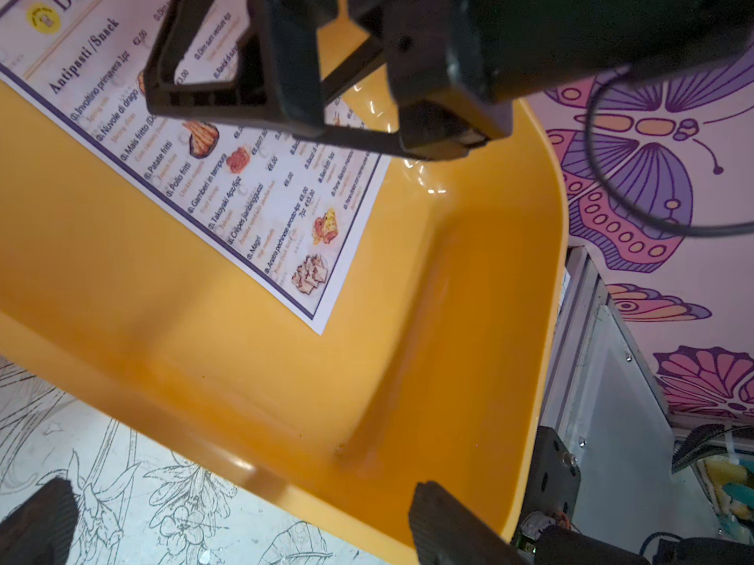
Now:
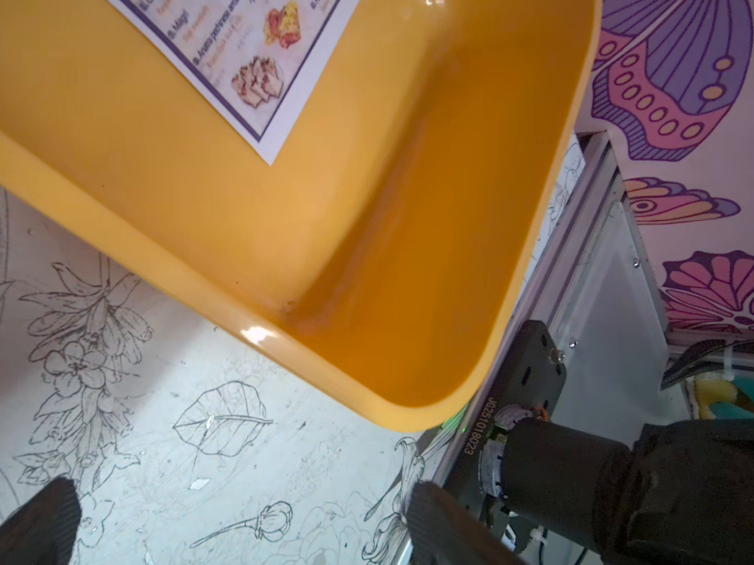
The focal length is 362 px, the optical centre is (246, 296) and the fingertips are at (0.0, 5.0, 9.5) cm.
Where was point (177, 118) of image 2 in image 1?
[254, 315]
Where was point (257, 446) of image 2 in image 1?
out of view
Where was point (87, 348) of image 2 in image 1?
[190, 510]
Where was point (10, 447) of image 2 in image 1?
out of view
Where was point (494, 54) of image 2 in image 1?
[487, 229]
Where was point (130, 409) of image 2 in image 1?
[222, 559]
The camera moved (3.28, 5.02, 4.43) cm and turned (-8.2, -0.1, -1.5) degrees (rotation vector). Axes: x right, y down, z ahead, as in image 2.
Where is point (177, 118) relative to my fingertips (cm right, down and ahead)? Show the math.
Same point in image 1: (254, 315)
Lens distortion: small, but non-square pixels can throw off triangulation
Depth ≈ 15.0 cm
Right of the camera ≈ -2.9 cm
Down from the camera ≈ -6.9 cm
Offset = (right, down, depth) - fingertips = (-2.9, -6.9, 15.0) - (0.0, 5.0, 9.5) = (-2.9, -11.9, 5.5) cm
Between the fingers? no
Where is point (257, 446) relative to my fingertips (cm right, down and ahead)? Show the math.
Same point in image 1: out of view, so can't triangulate
Depth ≈ 17.6 cm
Right of the camera ≈ 0.5 cm
Down from the camera ≈ 6.8 cm
Offset = (right, down, depth) - fingertips = (0.5, 6.8, 17.6) - (0.0, 5.0, 9.5) = (0.5, 1.8, 8.1) cm
Between the fingers? no
